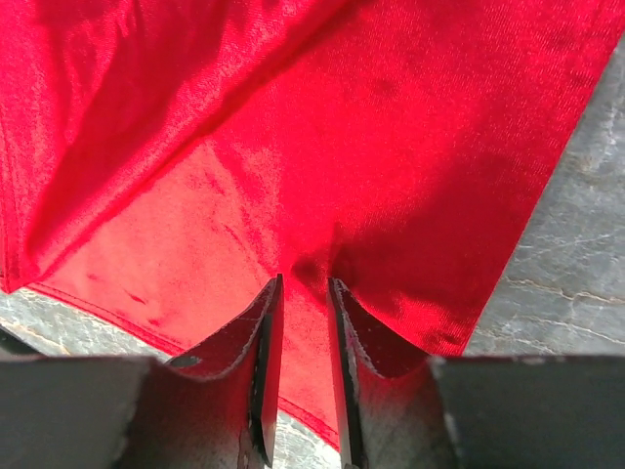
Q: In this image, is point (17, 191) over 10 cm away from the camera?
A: Yes.
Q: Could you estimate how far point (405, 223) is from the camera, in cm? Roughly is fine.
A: 13 cm.
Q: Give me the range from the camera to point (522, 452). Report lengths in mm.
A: 30 mm.
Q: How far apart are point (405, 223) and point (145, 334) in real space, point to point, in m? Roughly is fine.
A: 0.16 m.
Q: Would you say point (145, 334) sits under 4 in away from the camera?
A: No.
